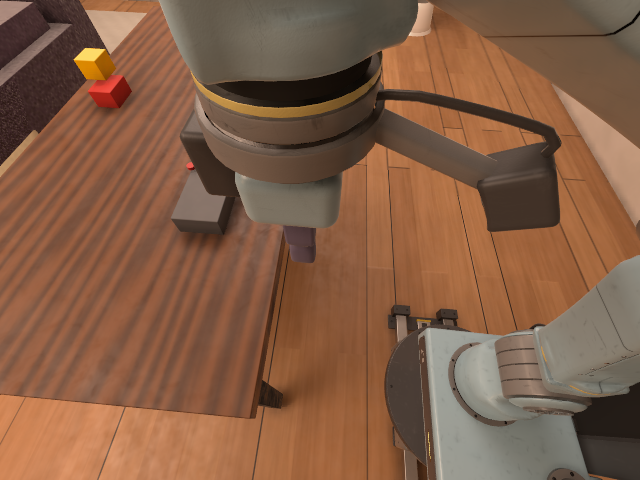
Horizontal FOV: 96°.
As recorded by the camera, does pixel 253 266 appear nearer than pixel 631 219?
Yes

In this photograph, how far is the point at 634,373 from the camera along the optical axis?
30.3 centimetres

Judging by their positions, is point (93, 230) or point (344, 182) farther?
point (344, 182)

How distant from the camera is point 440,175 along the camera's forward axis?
1.73m

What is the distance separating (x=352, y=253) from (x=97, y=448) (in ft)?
4.05

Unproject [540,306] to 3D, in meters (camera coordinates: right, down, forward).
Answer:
(1.002, 0.302, 1.311)

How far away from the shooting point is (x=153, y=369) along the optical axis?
44.2cm

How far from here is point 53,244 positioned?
55.4cm

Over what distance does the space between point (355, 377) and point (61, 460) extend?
42.13 inches

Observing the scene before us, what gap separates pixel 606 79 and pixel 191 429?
1.34m

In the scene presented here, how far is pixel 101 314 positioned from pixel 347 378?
3.016 feet

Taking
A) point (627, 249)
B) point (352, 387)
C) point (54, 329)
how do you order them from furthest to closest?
point (627, 249), point (352, 387), point (54, 329)

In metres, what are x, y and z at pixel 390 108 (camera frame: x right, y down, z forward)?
(0.504, -0.941, 2.065)

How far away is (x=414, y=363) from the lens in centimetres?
94.5

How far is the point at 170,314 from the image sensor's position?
486 millimetres

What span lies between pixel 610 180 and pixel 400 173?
4.064 ft

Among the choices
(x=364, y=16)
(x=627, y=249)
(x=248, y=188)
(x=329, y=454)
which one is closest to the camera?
(x=364, y=16)

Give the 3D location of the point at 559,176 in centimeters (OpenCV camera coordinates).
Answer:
(144.1, -38.2, 173.7)

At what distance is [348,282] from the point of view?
1361 millimetres

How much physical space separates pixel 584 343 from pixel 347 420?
0.97 meters

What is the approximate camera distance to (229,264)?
53.7 cm

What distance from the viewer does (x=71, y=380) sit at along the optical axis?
1.419 ft

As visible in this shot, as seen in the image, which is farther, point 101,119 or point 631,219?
point 631,219
